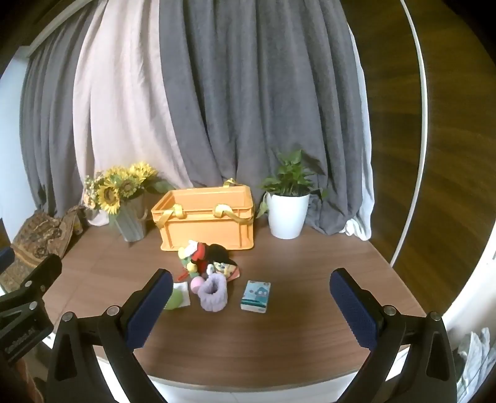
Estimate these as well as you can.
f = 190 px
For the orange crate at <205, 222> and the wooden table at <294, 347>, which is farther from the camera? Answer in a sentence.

Comparing how far the orange crate at <205, 222> and the wooden table at <294, 347> are from the camera, the farther is the orange crate.

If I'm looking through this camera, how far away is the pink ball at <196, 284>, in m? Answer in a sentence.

Relative to the camera, the pink ball at <196, 284> sits at a depth of 0.391 meters.

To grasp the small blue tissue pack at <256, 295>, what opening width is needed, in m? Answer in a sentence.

The real-world width of the small blue tissue pack at <256, 295> is close to 0.053 meters.

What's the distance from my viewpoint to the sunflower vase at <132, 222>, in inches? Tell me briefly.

The depth of the sunflower vase at <132, 222> is 21.7 inches.

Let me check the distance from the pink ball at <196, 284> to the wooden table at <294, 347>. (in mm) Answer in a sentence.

The vector from the pink ball at <196, 284> to the wooden table at <294, 347> has a length of 247 millimeters.

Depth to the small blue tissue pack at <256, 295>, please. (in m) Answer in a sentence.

The z-distance from the camera to the small blue tissue pack at <256, 295> is 0.368 meters.

